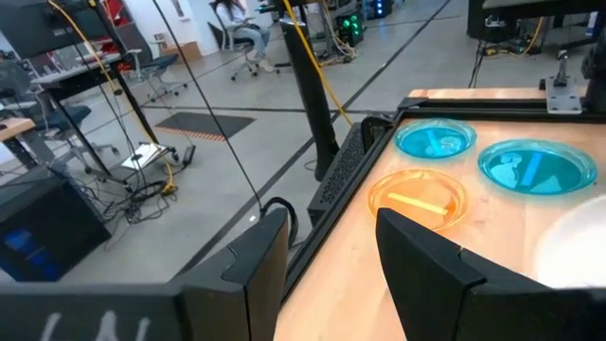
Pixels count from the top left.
How far away does the point at x=233, y=205 sit from the point where this was shot? No need to be exact. Tell me briefly.

Its depth is about 2.1 m.

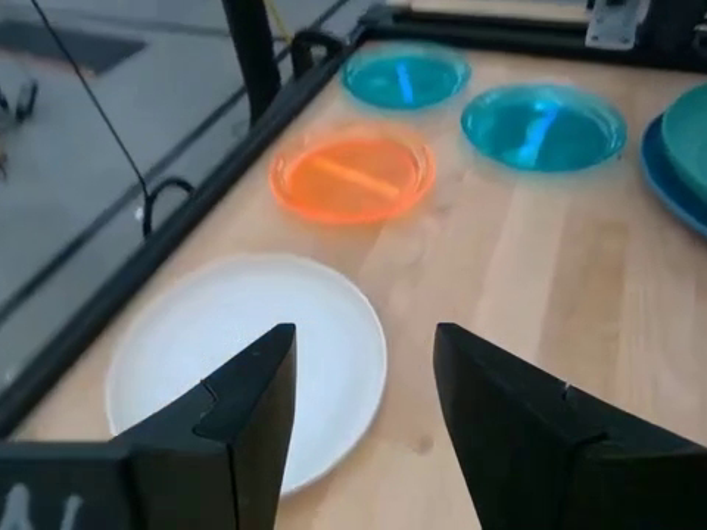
How far away does the point at x=120, y=311 sit from the point where this was shot? No need to be exact. Tell me briefly.

Its depth is about 0.4 m.

